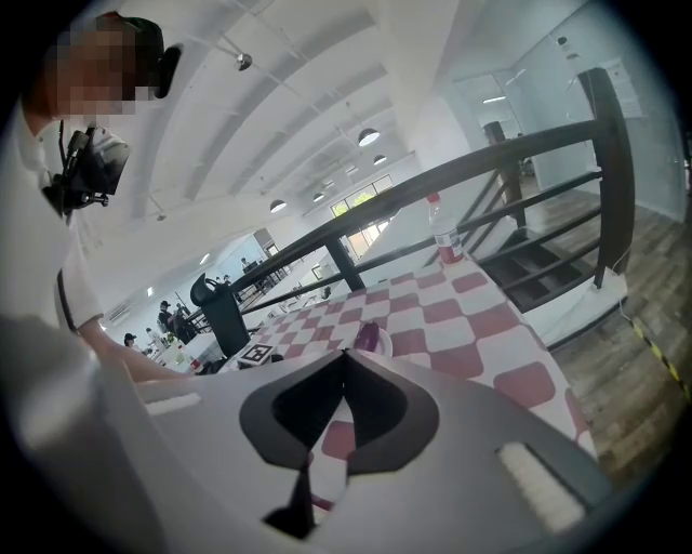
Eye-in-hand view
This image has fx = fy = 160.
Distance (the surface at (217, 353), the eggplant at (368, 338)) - 4.6 ft.
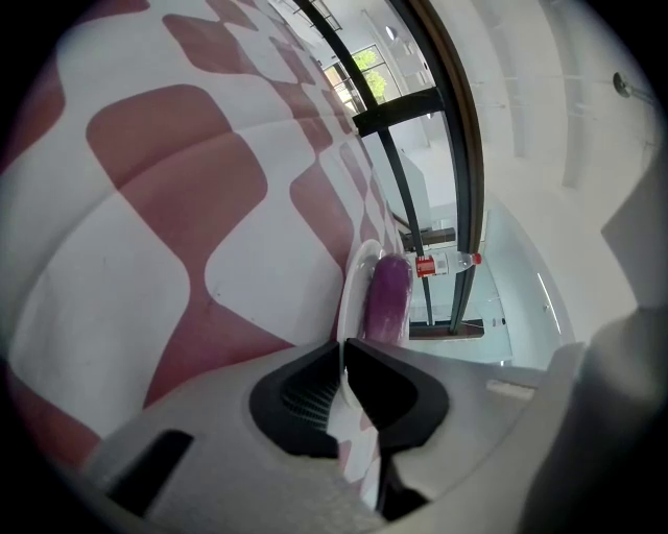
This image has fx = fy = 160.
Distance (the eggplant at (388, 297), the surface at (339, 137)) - 0.7 ft.
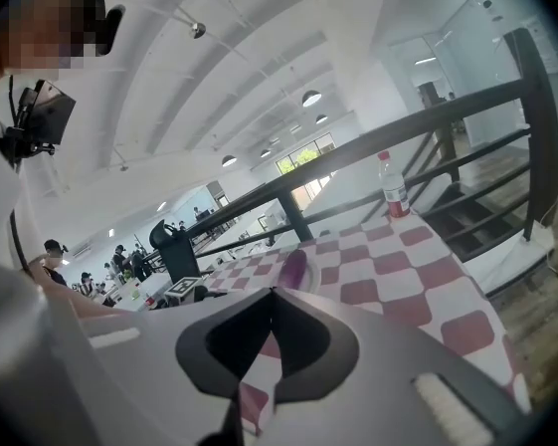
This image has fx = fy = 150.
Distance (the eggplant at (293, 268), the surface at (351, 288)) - 0.5 ft.
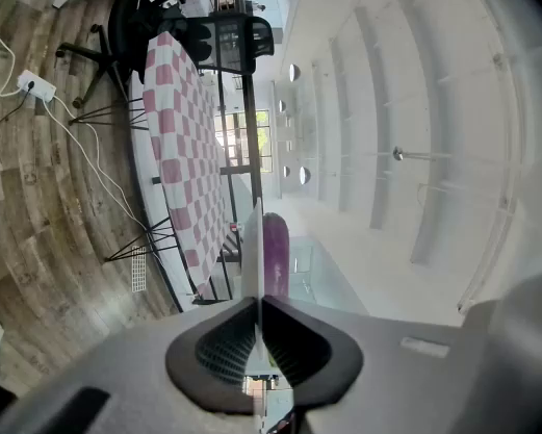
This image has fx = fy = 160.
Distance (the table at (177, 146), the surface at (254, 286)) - 1.9 ft.
